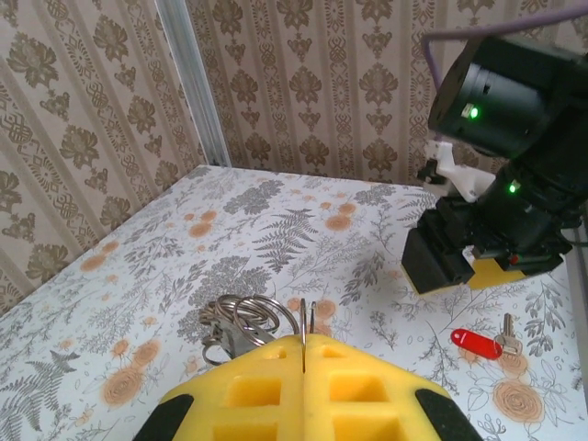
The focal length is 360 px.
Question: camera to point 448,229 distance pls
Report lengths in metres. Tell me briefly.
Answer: Approximately 0.289 metres.

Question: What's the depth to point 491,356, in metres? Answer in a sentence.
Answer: The camera is 0.355 metres from point 491,356.

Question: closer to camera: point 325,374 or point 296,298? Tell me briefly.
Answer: Looks like point 325,374.

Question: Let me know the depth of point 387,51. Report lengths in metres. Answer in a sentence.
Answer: It's about 0.581 metres away.

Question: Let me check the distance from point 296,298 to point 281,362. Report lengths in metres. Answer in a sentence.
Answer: I'd say 0.393 metres.

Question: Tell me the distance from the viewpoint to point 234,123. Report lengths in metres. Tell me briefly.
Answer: Close to 0.812 metres.

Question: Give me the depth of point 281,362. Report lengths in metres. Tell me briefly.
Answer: Around 0.075 metres.

